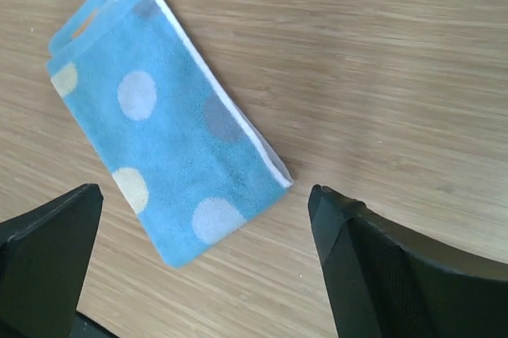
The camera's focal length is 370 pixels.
- from the fingertips, is the light blue polka-dotted terry towel @ (196, 172) under 10 cm away
Write 1 for yes and 0 for no.
= 0
